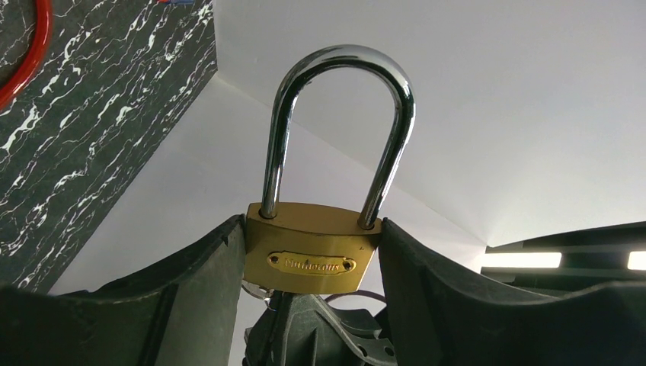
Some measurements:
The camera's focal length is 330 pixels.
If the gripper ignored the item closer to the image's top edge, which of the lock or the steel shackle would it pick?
the lock

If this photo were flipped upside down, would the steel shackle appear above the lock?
no

